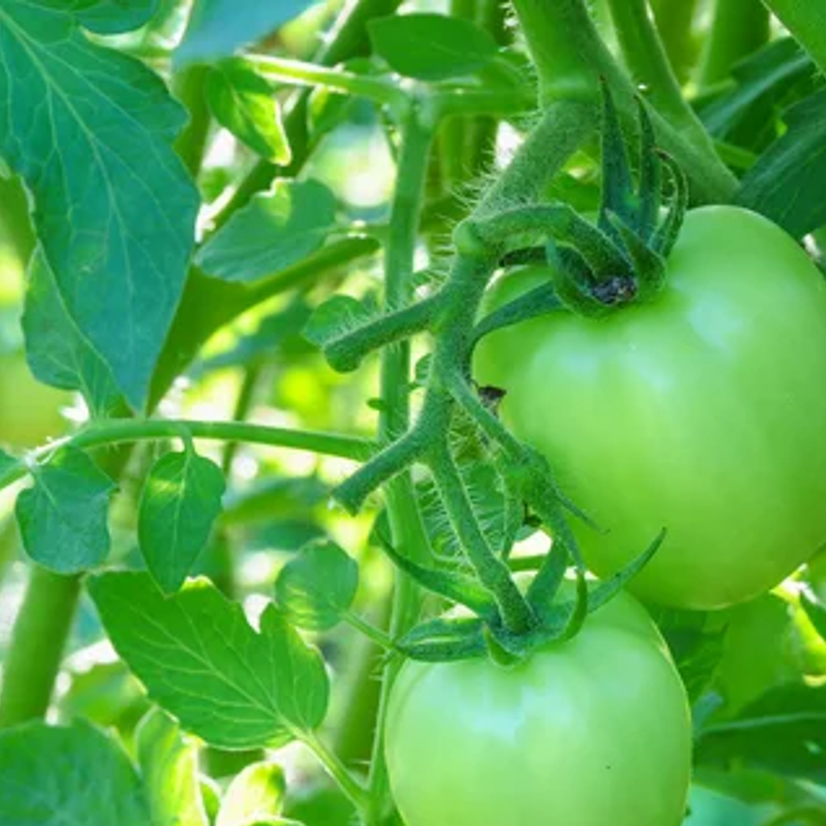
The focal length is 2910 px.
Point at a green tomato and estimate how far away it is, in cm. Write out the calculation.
Location: (694, 411)
Opposite edges: (689, 214), (705, 609)
Apparent span = √((705 - 689)² + (609 - 214)²) = 395 px
True span ≈ 6.4 cm
Depth = focal length · true span / apparent span = 2910 · 6.4 / 395 = 47.1 cm
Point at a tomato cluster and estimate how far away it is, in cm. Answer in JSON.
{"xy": [637, 463], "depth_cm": 47.2}
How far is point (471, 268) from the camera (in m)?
0.462
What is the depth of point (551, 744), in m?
0.472
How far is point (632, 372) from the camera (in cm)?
47.1
